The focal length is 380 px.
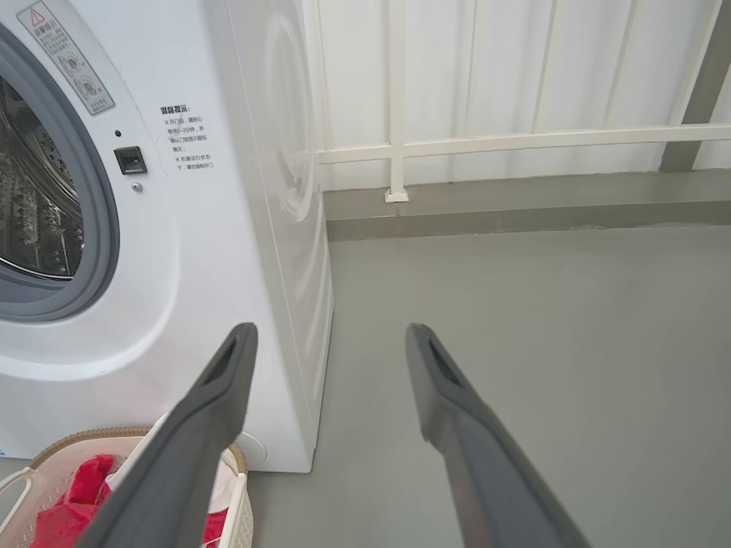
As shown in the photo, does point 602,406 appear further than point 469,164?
No

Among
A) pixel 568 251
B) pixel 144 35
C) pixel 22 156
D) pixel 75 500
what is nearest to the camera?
pixel 144 35

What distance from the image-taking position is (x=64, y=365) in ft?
1.420

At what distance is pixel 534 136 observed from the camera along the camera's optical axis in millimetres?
1227

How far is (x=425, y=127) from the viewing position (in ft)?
4.182

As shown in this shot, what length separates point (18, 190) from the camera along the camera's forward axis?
0.633 meters

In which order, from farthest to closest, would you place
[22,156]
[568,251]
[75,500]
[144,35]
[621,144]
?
[621,144] > [568,251] > [22,156] > [75,500] > [144,35]

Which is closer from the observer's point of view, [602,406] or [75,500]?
[75,500]

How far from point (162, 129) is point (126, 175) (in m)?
0.070

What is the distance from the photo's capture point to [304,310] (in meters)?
0.542

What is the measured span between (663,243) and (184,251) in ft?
4.228

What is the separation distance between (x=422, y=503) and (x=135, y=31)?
622 millimetres

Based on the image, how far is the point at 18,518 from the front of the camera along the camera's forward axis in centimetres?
37.3

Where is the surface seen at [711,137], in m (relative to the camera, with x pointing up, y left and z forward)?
(0.400, -1.013, 1.206)

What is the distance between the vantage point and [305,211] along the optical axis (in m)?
0.577

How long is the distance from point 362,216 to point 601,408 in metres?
0.805

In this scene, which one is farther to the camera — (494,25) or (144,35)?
(494,25)

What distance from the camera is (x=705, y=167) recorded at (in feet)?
4.505

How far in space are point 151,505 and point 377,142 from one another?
133.4 centimetres

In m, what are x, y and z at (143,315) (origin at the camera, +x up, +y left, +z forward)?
(-0.046, 0.252, 0.391)

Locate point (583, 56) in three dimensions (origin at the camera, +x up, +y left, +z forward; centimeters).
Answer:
(61.5, -61.3, 116.2)

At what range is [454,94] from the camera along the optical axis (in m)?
1.226

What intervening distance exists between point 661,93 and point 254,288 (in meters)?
1.407
